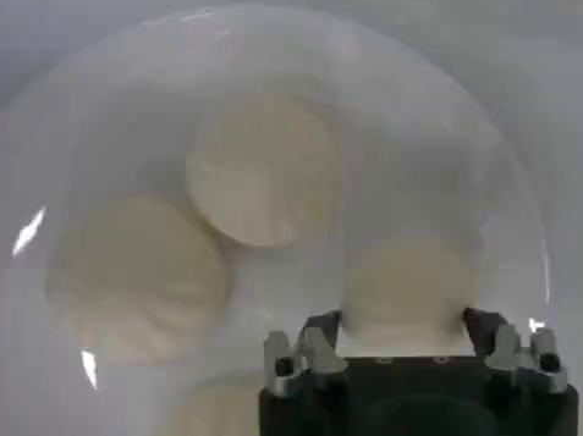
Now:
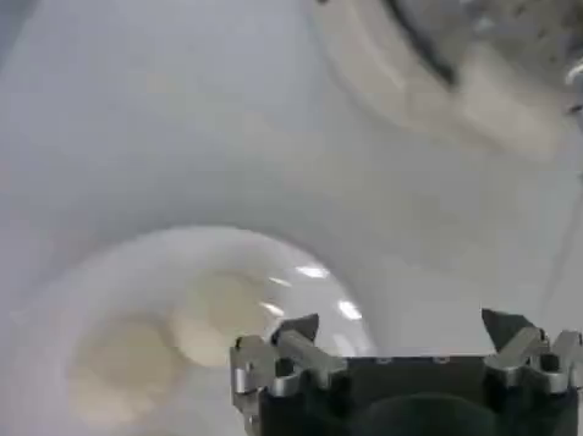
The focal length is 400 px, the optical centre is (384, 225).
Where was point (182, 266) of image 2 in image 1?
[184, 97]
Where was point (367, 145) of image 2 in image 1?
out of view
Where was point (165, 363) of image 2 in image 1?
[209, 260]
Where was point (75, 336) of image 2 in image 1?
[59, 240]
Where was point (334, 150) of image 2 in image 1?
out of view
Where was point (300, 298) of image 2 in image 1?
[389, 117]
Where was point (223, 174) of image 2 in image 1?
out of view
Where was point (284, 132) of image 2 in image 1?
out of view
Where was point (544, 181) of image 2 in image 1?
out of view
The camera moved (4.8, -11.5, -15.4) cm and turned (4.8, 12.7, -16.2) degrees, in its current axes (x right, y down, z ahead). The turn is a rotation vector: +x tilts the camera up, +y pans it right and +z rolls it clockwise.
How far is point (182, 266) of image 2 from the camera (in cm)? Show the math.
Same point in image 1: (184, 97)
Lens distortion: small
Corrected for the turn = (184, 97) rotated by (-4.8, -12.7, 16.2) degrees = (114, 49)
Shift in y = 49 − 266 = -217 px
Pixels from centre = 49 − 225 = -176 px
Depth = (focal length × move down − pixels from centre × move ahead) ÷ shift = (400 × (-11.5) − (-176) × (-15.4)) ÷ (-217) = (-4600 − 2710.4) ÷ (-217) = -7310.4 ÷ (-217) = 33.7 cm
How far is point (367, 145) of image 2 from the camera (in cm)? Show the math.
Same point in image 1: out of view, so can't triangulate
Estimated depth ≈ 41.4 cm
